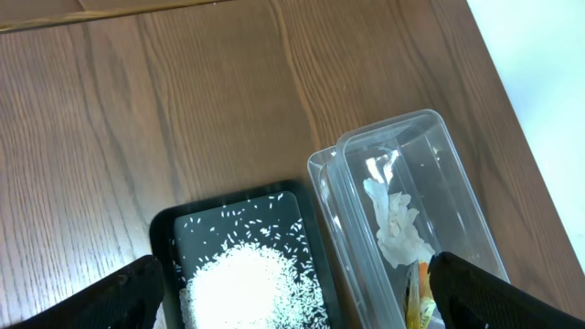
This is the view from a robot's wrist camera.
The point at (543, 36) vs the point at (26, 138), which is nearer the lens?
A. the point at (543, 36) B. the point at (26, 138)
B.
How far from the camera would you say the point at (142, 135) is?
A. 625 millimeters B. 385 millimeters
B.
Checking: how far is the point at (163, 311) from my camera right now?
A. 341 millimeters B. 740 millimeters
A.
Measure the point at (208, 157) to the point at (26, 138), straight line.
A. 394 millimeters B. 122 millimeters C. 219 millimeters D. 68 millimeters
C.
How far away from the viewer does the point at (265, 143) sit?
A. 207 millimeters B. 411 millimeters
B.
what is distance between the point at (142, 135) and the point at (265, 143)
A. 161 millimeters B. 305 millimeters C. 45 millimeters D. 85 millimeters
A.
What's the camera depth reading for the point at (208, 157)?
A. 226 millimeters B. 394 millimeters C. 129 millimeters D. 689 millimeters
B.
Please tell me the depth of the point at (208, 258) as seen from the camera.
A. 366 millimeters B. 174 millimeters C. 253 millimeters D. 531 millimeters
A.
